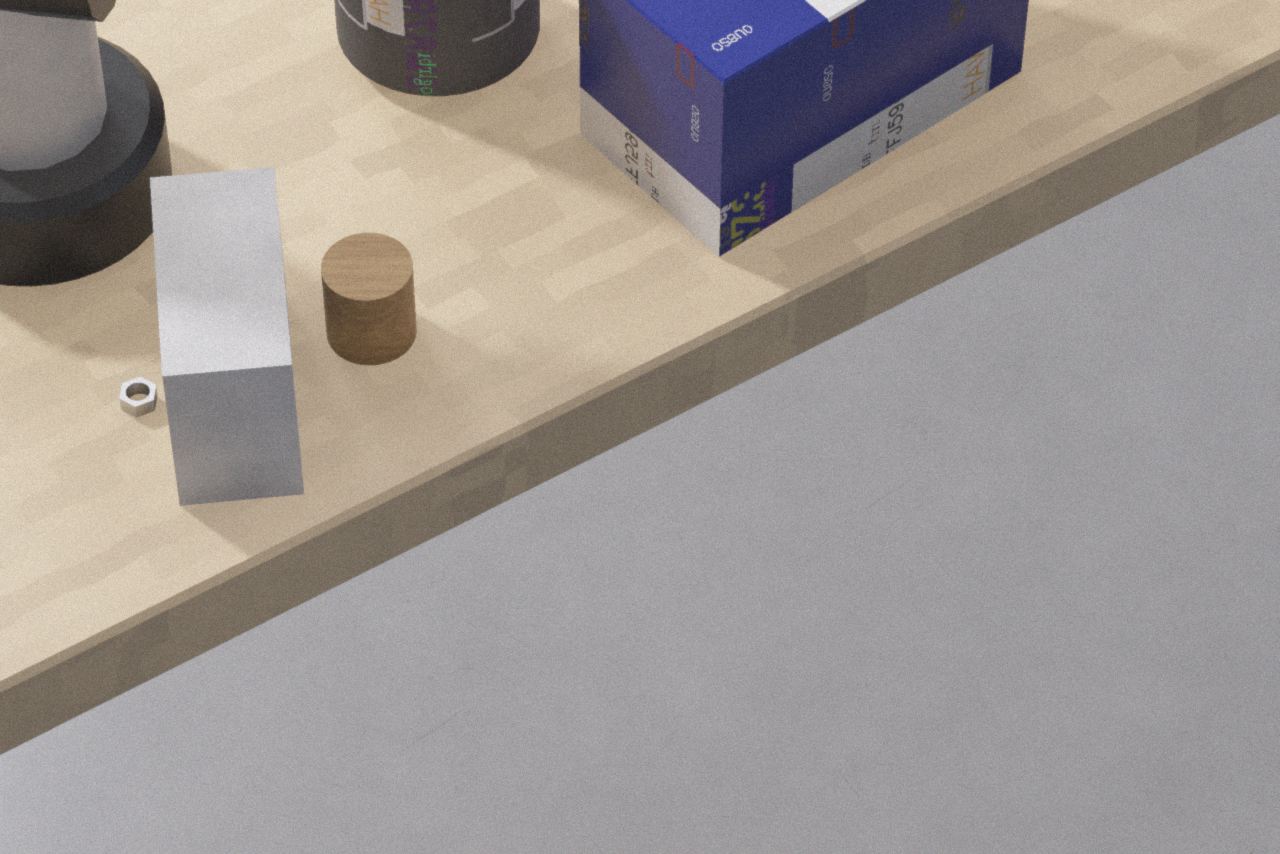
[request] Depth of the nut seen at (x=135, y=389) from the viewer? I need it in cm.
[reply] 113cm.
[request] Could you figure out which of the spot at (x=565, y=646) and the cylinder seen at (x=369, y=298) is farther away?
[reply] The spot at (x=565, y=646).
[request] What's the spatial distance between the cylinder seen at (x=369, y=298) and the block seen at (x=225, y=336)? I need it in cm.
[reply] 6cm.
[request] Please tell me the depth of the block seen at (x=225, y=336) as seen from the camera. I need it in cm.
[reply] 108cm.
